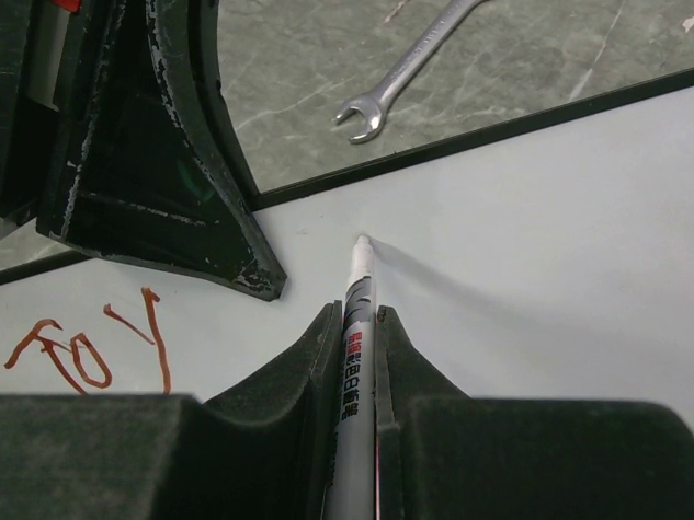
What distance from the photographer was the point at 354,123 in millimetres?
431

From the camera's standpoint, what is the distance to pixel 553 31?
0.40 meters

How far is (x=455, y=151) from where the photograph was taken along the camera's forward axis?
0.17 meters

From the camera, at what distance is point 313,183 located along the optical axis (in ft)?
0.60

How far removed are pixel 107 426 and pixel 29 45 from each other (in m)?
0.14

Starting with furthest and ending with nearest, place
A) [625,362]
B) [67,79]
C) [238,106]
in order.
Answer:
[238,106] > [625,362] > [67,79]

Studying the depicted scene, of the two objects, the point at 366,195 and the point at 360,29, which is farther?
the point at 360,29

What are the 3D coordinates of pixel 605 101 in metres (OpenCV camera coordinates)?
(0.090, -0.056, 0.159)

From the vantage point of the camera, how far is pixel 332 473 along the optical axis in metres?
0.09

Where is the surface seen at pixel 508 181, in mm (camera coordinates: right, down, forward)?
(61, -30, 174)

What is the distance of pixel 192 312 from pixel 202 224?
0.05 metres

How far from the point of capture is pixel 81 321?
21.9 centimetres

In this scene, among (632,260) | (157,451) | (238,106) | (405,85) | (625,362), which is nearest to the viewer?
(157,451)

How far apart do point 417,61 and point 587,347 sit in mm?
316

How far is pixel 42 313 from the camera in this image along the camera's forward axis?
0.718 ft

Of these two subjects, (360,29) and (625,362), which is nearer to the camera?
(625,362)

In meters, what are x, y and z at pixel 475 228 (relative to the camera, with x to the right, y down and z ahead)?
(0.050, -0.012, 0.183)

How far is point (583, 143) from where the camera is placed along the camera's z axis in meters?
0.17

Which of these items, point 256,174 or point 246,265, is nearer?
point 246,265

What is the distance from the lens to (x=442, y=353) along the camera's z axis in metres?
0.21

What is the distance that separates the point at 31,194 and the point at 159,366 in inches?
3.87

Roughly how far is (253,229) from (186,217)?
0.079 ft

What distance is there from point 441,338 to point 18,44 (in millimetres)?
176
